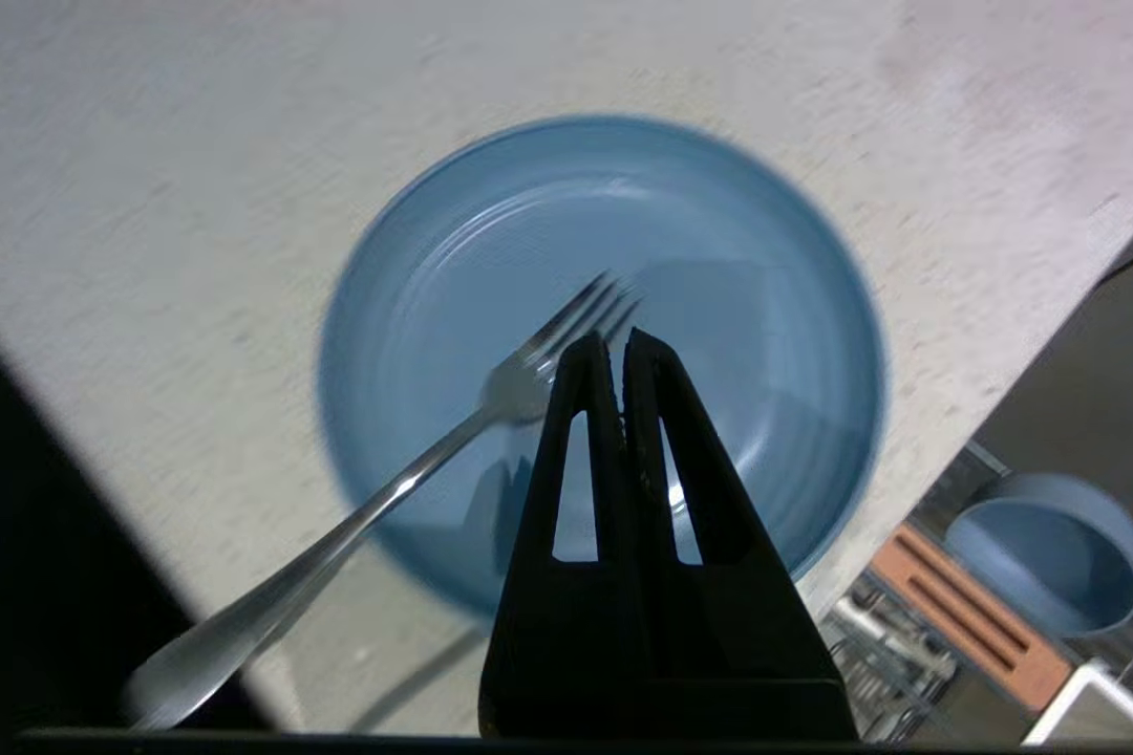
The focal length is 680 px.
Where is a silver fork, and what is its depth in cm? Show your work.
Location: (193, 664)
Opposite edges: (133, 718), (629, 296)
Span in pixels = √((629 − 133)² + (718 − 296)²) = 651 px
Real span ≈ 23.2 cm
Distance from the camera = focal length × real span ÷ span in pixels = 680 × 23.2 ÷ 651 = 24.2 cm
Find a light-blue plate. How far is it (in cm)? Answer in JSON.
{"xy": [575, 197], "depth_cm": 27.5}
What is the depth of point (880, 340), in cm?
23.8
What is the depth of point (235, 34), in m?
0.329
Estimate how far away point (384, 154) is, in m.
0.307
